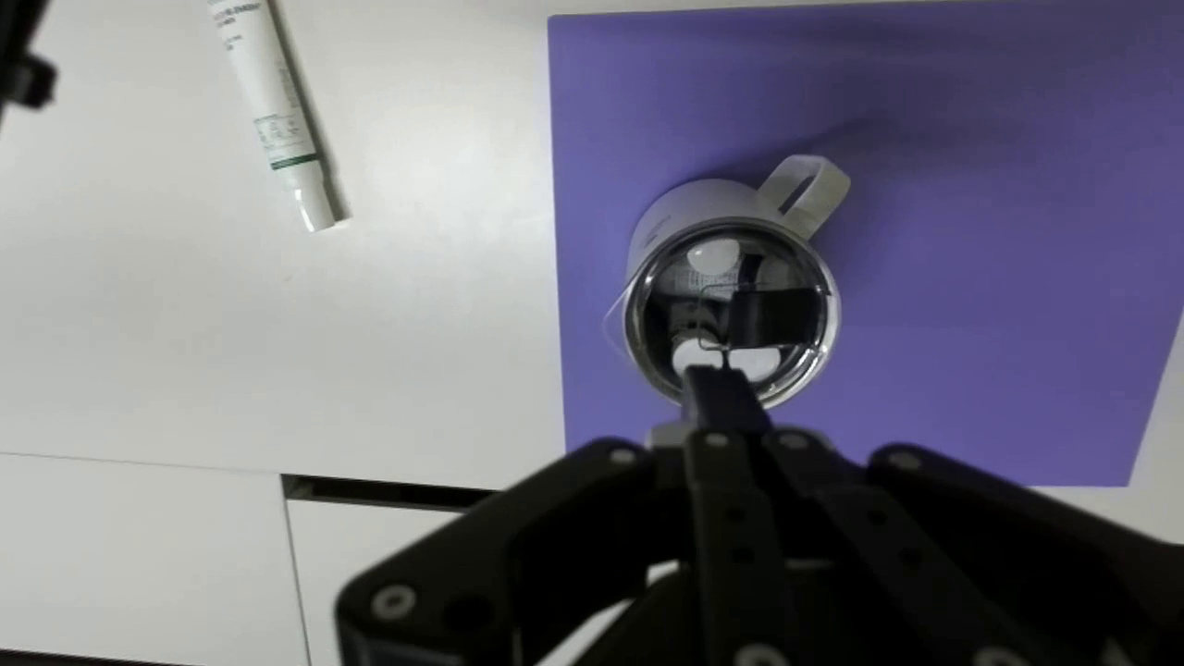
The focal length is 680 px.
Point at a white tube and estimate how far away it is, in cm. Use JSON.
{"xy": [281, 141], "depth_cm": 33.5}
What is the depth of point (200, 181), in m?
0.367
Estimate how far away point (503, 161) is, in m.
0.351
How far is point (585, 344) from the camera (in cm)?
38.5
